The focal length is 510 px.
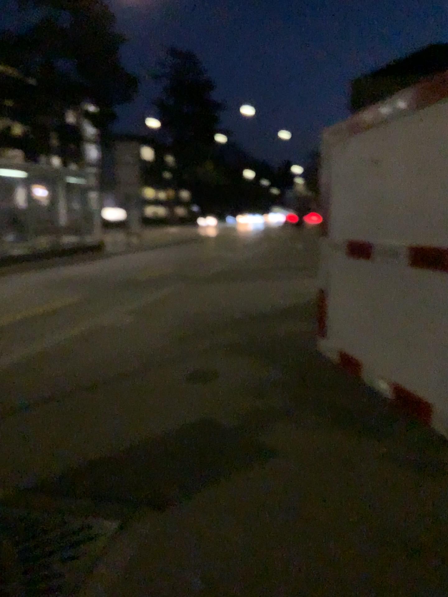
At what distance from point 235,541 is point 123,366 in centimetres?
265

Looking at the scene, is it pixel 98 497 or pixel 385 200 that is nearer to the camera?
pixel 98 497

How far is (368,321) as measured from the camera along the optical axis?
13.3 feet

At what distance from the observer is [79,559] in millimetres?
2035

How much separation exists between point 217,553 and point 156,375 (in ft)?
7.68

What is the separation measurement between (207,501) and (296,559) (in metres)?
0.56

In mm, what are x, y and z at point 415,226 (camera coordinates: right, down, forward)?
(1264, -432, 3340)

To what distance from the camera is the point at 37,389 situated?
13.2 feet

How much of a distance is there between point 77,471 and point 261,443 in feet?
3.48

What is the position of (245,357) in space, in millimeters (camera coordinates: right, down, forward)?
(212, 625, 4891)

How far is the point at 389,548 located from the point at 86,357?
3.50 m

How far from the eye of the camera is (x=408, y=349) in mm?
3443

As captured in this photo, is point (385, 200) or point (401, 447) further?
point (385, 200)

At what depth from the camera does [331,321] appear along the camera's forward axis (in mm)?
4832

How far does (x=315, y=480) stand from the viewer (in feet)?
8.44

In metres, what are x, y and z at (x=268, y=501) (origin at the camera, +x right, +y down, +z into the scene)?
(0.21, 0.99, 2.40)

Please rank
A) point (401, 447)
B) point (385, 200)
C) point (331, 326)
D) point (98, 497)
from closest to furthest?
point (98, 497) → point (401, 447) → point (385, 200) → point (331, 326)

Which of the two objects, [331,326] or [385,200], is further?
[331,326]

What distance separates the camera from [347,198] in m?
4.33

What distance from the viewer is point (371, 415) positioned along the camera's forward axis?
339 centimetres

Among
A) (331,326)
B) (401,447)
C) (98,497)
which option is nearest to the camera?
(98,497)

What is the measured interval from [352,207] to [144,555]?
315 cm

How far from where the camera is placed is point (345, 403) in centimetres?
362
